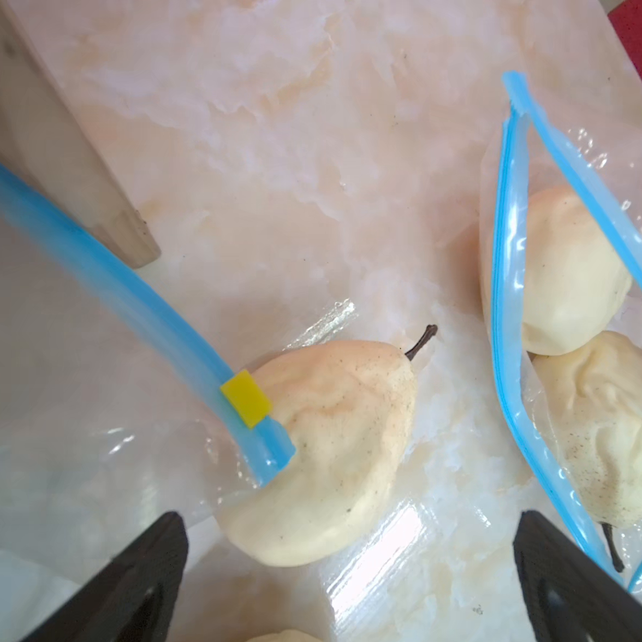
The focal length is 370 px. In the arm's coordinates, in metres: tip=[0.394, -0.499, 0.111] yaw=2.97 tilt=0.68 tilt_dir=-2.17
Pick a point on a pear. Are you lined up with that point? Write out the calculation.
Pear: pixel (337, 387)
Where the gripper would land if lowered straight down: (320, 486)
Error right in the image ≈ 0.008 m
Error up in the image ≈ 0.033 m
Image right, in the arm's axes = (cos(yaw), sin(yaw)) = (cos(2.97), sin(2.97)) = (-0.985, 0.171)
Image up, in the arm's axes = (-sin(yaw), cos(yaw)) = (-0.171, -0.985)
Move = error right × image right + error up × image up = 0.008 × (-0.985, 0.171) + 0.033 × (-0.171, -0.985) = (-0.014, -0.031) m
Goal = tip + move = (0.394, -0.499) + (-0.014, -0.031) = (0.380, -0.530) m
Distance to move = √((-0.014)² + (-0.031)²) = 0.034 m
Lined up (within 0.02 m)? 0.034 ≥ 0.02, so no
